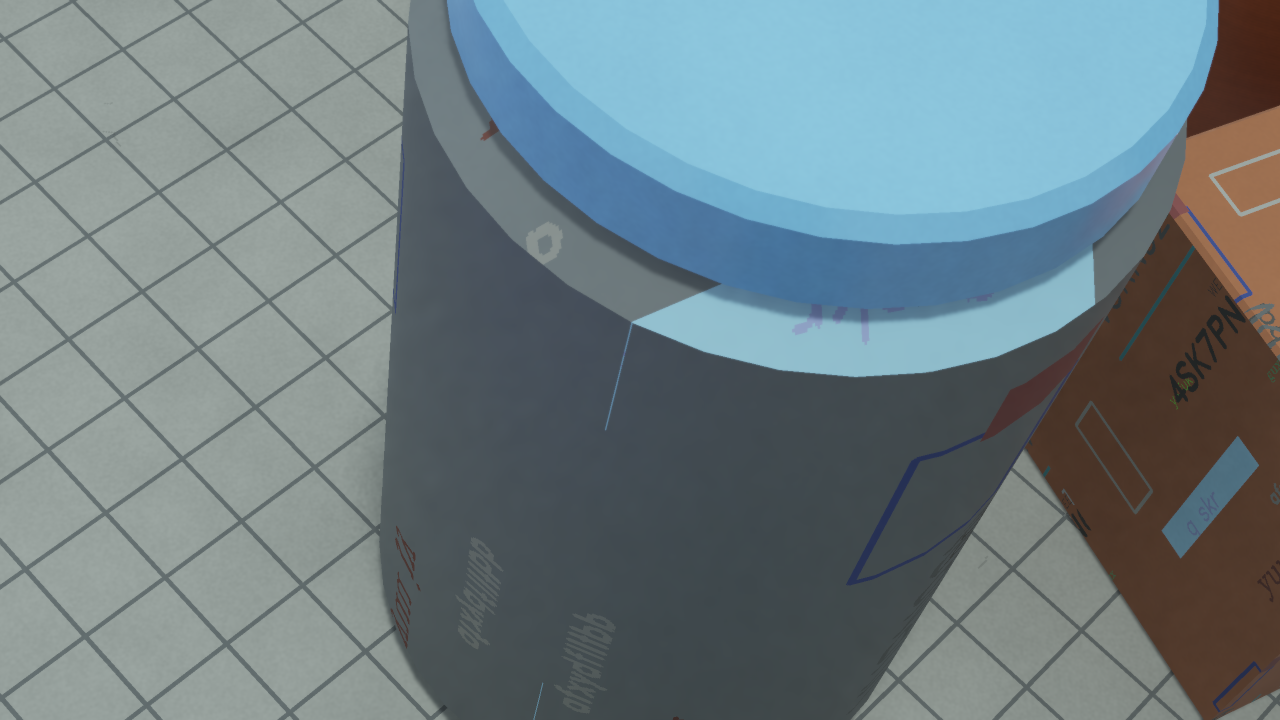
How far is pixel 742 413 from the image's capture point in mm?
201

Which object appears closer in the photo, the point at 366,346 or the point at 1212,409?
the point at 1212,409

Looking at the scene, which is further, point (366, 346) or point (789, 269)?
point (366, 346)

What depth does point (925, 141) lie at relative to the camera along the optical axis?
185 millimetres

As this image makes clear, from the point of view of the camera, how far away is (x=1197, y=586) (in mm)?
315

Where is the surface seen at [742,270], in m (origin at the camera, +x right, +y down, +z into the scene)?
(0.010, -0.009, 0.186)

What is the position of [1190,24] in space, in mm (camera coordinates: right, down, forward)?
(57, -35, 199)

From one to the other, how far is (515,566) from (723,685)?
1.37 inches

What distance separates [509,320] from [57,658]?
13.4 centimetres

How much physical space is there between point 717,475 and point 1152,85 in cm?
6.2

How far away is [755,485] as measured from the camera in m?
0.213

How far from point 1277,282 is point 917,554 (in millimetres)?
81

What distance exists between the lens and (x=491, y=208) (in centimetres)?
19.8

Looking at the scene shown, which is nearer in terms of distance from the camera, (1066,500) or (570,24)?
(570,24)

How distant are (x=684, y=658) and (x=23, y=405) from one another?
137 millimetres

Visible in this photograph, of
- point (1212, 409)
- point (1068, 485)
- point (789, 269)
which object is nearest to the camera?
point (789, 269)

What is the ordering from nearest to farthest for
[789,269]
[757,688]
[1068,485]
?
[789,269], [757,688], [1068,485]

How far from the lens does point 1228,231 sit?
0.947 ft

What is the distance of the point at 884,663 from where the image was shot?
11.43 inches

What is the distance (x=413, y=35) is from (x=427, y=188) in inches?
0.66

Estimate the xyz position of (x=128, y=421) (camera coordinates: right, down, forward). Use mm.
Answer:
(-87, 11, 328)

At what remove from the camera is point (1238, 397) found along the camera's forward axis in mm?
289

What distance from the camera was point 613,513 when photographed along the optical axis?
226mm
